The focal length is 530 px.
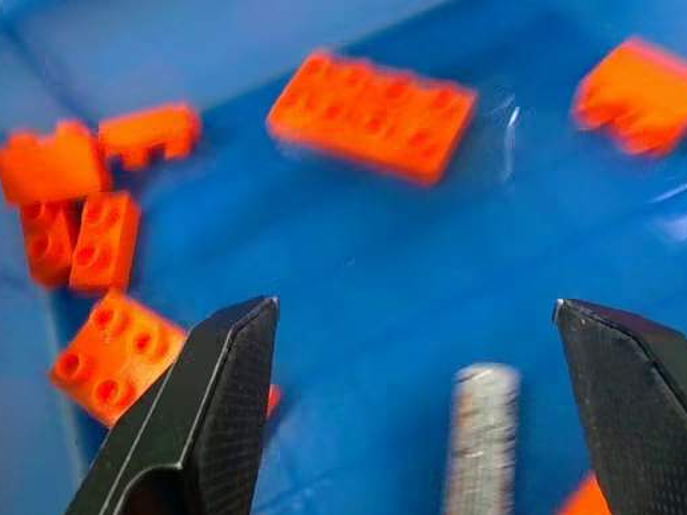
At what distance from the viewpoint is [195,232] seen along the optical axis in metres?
0.18

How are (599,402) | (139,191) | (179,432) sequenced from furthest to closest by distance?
(139,191), (599,402), (179,432)

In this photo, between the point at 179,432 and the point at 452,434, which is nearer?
the point at 179,432

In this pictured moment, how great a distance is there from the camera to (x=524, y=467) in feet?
0.44

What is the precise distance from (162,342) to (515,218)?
0.368 ft

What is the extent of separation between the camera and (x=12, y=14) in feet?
0.50

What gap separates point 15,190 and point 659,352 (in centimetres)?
19.1

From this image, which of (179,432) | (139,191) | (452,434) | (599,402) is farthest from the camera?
(139,191)

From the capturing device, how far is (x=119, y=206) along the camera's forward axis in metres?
0.18

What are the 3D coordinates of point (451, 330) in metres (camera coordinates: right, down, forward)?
(0.032, 0.021, 0.154)

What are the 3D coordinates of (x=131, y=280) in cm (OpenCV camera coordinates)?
(-7.2, 0.8, 17.8)

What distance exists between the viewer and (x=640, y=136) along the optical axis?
16.6 cm

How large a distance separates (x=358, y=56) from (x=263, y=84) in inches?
1.50

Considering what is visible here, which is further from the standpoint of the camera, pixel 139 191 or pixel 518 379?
pixel 139 191

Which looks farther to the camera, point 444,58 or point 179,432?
point 444,58

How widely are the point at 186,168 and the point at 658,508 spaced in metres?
0.17

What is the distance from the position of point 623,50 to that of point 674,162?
0.04 m

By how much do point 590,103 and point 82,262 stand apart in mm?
175

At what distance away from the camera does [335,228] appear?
0.17m

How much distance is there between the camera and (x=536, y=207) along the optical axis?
16.8 centimetres

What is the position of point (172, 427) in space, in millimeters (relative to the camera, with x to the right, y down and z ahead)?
(-20, 20, 62)

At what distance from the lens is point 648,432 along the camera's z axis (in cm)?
7.0

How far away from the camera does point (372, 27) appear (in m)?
0.21
